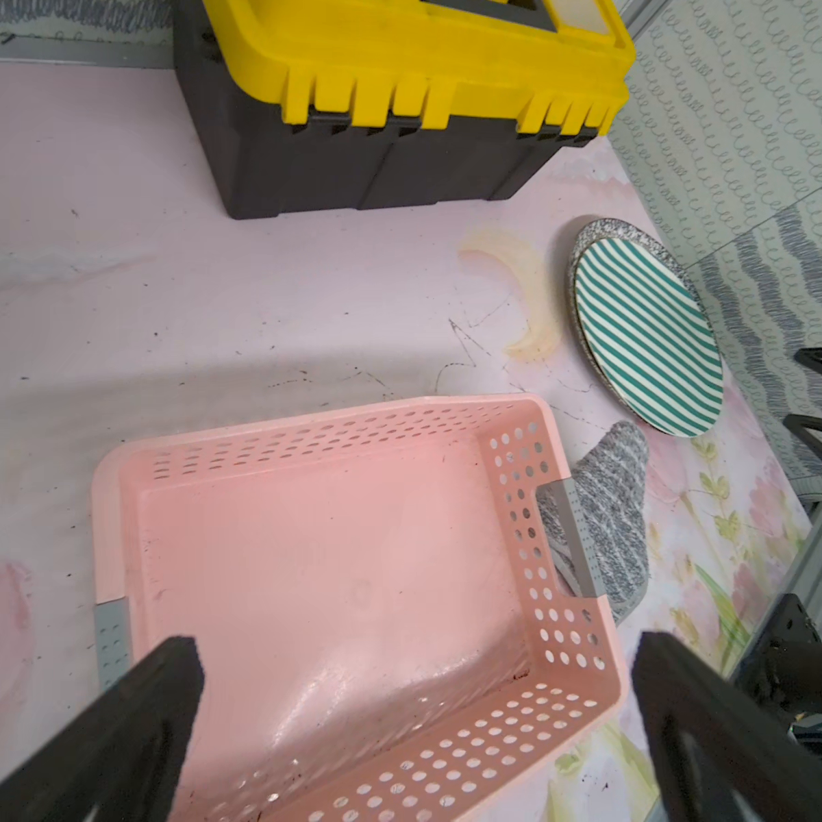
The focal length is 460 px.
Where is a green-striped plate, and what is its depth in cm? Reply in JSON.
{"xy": [647, 335], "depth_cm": 56.6}
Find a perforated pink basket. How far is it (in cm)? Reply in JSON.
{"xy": [337, 543], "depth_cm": 32.5}
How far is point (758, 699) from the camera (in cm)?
47.3
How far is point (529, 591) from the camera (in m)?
0.369
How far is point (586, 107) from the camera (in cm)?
38.6
